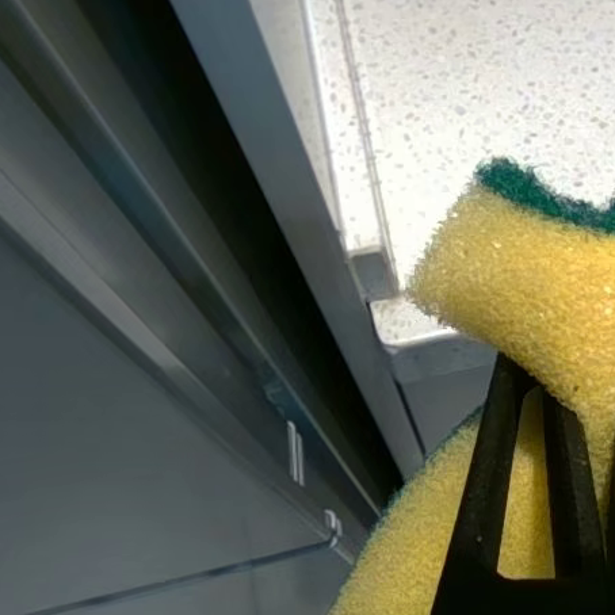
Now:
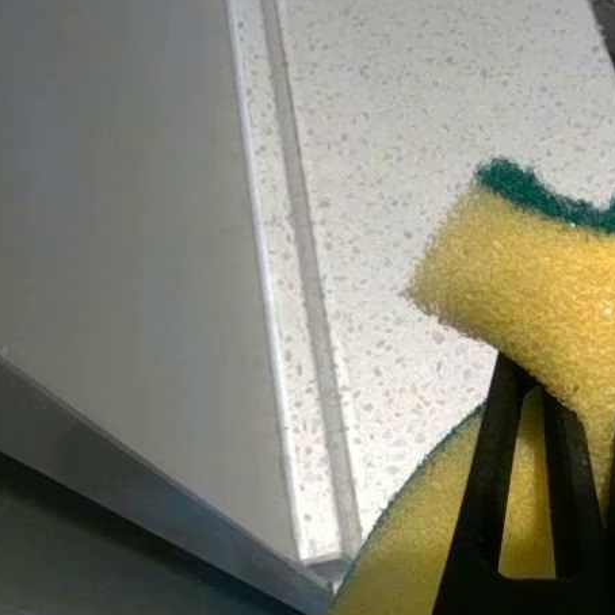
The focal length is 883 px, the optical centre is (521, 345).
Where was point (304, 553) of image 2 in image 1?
[350, 242]
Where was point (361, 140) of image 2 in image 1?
out of view
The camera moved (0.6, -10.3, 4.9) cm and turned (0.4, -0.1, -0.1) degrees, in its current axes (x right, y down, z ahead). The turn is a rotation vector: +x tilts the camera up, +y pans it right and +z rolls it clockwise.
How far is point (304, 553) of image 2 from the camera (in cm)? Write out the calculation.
Same point in image 1: (350, 242)
Lens distortion: small
With the camera's turn undone = (350, 242) rotated by (-0.4, 0.1, 0.1) degrees = (352, 248)
Disparity in y = 248 - 553 = -305 px
Pixels from centre = 248 - 345 = -97 px
Depth = (focal length · move down - pixels from centre · move ahead) / disparity = (883 · (-10.3) - (-97) · 4.9) / (-305) = (-9094.9 - (-475.3)) / (-305) = -8619.6 / (-305) = 28.3 cm
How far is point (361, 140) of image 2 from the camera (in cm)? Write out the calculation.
Same point in image 1: out of view, so can't triangulate
Estimated depth ≈ 39.7 cm
